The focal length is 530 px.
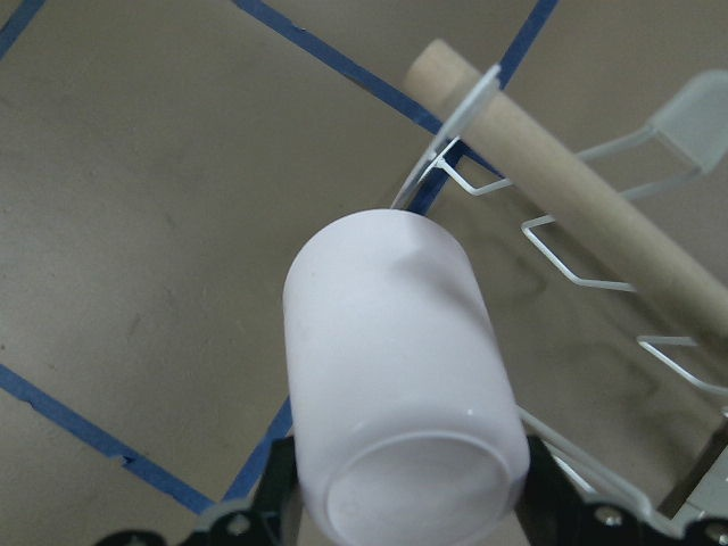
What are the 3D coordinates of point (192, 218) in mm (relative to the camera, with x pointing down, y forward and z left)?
(-29, 284, 93)

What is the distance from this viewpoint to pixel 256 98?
0.290 meters

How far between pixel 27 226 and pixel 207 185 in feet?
0.316

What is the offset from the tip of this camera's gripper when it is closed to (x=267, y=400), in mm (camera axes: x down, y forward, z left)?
(10, 120, 64)

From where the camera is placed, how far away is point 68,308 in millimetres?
277

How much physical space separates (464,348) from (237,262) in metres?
0.178

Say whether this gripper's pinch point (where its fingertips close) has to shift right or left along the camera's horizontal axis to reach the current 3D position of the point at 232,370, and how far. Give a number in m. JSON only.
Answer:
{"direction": "left", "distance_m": 0.082}

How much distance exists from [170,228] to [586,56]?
9.94 inches

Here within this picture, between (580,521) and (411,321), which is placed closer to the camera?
(580,521)

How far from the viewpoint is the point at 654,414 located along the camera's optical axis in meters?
0.290

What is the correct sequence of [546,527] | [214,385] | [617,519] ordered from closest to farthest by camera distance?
[617,519] → [546,527] → [214,385]

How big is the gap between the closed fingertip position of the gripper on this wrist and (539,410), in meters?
0.152

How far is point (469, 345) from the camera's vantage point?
137 mm

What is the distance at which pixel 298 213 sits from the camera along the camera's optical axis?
0.287 meters

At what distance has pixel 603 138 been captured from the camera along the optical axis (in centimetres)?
30.0

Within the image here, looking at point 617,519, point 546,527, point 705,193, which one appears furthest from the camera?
point 705,193

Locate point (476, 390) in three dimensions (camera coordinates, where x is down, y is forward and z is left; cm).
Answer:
(2.8, 12.7, -2.6)

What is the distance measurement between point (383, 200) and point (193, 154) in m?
0.106

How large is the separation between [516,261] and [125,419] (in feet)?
0.737

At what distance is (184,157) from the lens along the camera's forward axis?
0.286m

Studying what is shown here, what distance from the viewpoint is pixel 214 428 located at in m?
0.277

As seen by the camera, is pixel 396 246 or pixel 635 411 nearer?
pixel 396 246

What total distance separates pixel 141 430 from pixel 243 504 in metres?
0.184

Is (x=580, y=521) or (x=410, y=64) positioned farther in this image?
(x=410, y=64)

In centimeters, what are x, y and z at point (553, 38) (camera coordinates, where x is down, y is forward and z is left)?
(-13.4, 30.2, -10.7)

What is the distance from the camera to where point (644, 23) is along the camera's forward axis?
1.003 feet

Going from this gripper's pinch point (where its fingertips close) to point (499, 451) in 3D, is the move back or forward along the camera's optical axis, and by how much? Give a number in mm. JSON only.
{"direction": "back", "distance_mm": 37}
